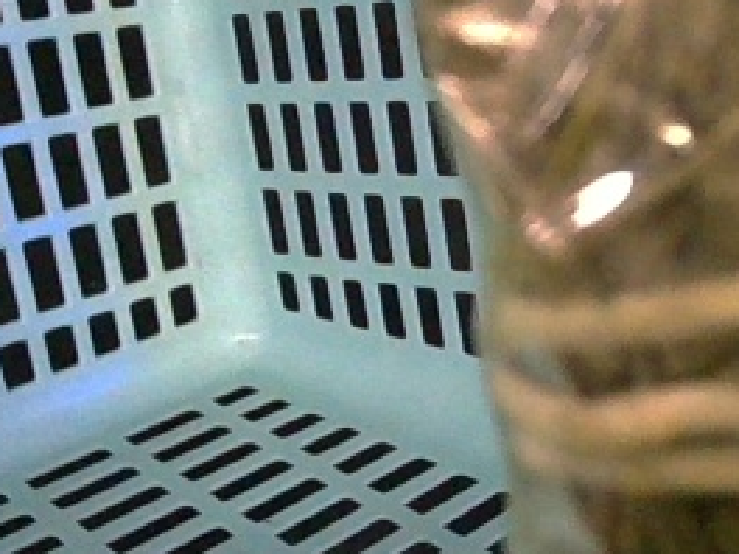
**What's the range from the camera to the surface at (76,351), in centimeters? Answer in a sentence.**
Relative to the camera, the surface at (76,351) sits at a depth of 32.3 centimeters.

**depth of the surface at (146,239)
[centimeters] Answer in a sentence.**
The surface at (146,239) sits 34.1 centimeters from the camera.

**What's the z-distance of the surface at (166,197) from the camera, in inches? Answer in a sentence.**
The depth of the surface at (166,197) is 13.5 inches.

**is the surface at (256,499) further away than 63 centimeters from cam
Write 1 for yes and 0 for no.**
0

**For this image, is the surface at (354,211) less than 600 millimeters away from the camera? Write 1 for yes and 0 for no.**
1

